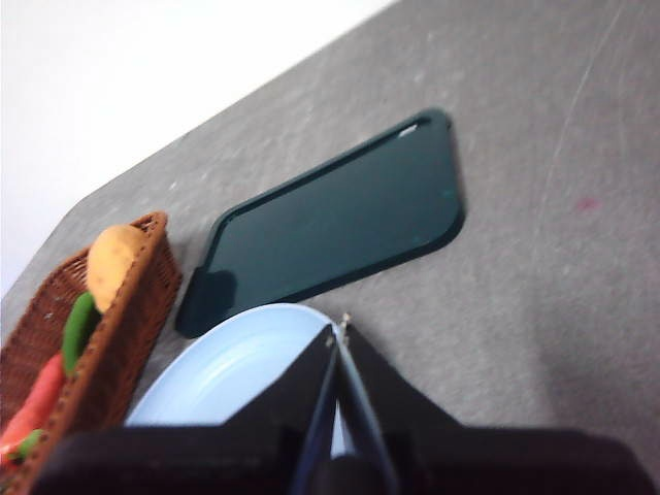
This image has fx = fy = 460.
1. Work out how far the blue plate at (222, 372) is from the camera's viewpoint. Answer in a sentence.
It's about 33.4 centimetres away.
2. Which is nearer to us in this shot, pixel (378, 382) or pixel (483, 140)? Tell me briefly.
Going with pixel (378, 382).
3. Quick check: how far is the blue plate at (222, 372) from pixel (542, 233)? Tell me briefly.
Around 23.2 centimetres, point to point.
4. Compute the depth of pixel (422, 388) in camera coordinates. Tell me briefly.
Somewhere near 24.3 centimetres.
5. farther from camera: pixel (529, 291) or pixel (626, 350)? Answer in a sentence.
It would be pixel (529, 291).
